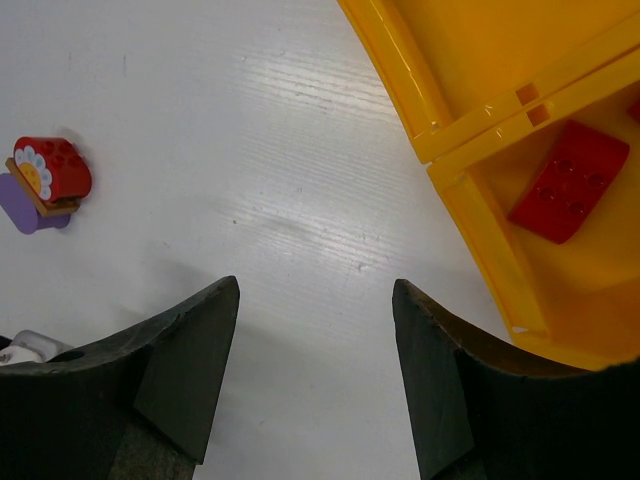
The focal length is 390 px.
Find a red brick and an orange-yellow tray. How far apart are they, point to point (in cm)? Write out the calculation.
Red brick: pixel (569, 182), depth ≈ 20.1 cm
Orange-yellow tray: pixel (480, 231), depth ≈ 20.6 cm
Gap across the image ≈ 5.1 cm
Depth gap = 20.6 - 20.1 = 0.5 cm
Distance = √(gap across the image² + depth gap²) = √(5.1² + 0.5²) = 5.1 cm
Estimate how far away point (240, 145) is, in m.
0.29
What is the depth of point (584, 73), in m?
0.14
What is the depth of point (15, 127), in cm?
38.6
